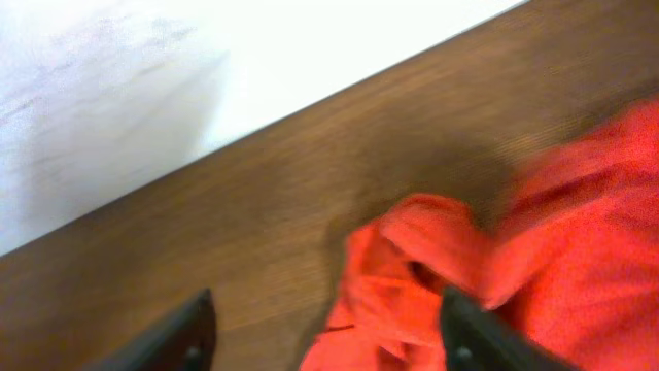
Work out how far the surface at (497, 203) is from the camera's viewpoint. Round it.
0.21 m.

What is the distance between the surface at (88, 173) and the surface at (507, 208), measured point to point? Round it.
0.36 m.

Depth to the surface at (246, 257), please. Round it.
0.27 m.

Checking: how far is the surface at (325, 237) from the surface at (540, 109)? Round it.
0.17 m.

what is distance between the surface at (246, 257) and the surface at (436, 181)
Round it.
0.16 m.

Can you tell how far the surface at (540, 109) is from the camera? Round it.
0.21 m.

